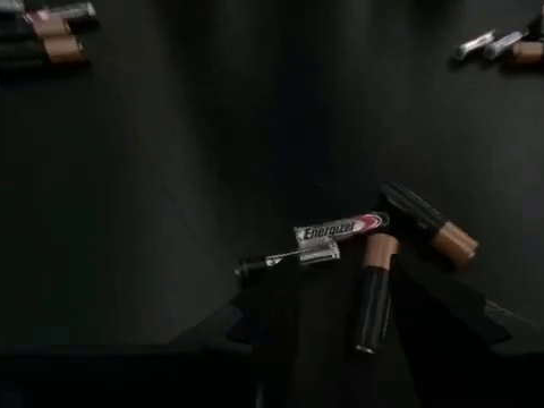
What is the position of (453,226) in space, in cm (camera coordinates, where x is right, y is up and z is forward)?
(8.1, -1.0, 15.7)

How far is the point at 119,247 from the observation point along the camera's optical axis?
16.3cm

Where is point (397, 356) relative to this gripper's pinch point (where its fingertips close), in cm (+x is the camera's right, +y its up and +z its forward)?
(2.7, -4.0, 3.0)

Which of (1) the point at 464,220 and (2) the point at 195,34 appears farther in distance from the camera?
(2) the point at 195,34

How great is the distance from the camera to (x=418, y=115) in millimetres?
212

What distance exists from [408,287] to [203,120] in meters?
0.15

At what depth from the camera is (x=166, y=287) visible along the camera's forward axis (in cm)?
15.3

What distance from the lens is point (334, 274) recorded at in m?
0.16

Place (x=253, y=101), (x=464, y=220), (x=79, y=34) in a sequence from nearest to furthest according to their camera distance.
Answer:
(x=464, y=220), (x=253, y=101), (x=79, y=34)

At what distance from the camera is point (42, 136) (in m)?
0.20

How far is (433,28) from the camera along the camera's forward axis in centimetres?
26.3

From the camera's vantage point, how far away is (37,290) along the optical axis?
153 mm

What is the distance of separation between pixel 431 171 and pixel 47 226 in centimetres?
18.4

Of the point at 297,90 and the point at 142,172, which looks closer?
the point at 142,172

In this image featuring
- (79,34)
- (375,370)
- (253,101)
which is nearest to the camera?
(375,370)

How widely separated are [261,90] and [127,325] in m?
0.14

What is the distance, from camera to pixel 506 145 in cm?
20.0

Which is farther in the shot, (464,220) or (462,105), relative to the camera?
(462,105)

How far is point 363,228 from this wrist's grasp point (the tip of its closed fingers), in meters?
0.06

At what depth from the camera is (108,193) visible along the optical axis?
17.9 cm

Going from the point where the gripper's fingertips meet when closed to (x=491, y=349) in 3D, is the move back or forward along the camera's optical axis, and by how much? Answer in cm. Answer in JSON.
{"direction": "back", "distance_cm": 5.4}

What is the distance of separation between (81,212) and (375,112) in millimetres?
162

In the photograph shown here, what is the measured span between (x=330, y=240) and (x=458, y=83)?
0.15 m

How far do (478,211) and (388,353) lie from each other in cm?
8.8

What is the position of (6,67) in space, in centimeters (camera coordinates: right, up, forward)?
(-14.7, 7.6, 21.9)

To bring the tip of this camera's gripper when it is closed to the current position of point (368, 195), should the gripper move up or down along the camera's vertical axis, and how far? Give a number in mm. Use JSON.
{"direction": "up", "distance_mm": 23}

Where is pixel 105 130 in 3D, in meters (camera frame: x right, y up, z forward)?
(-0.086, 0.038, 0.200)
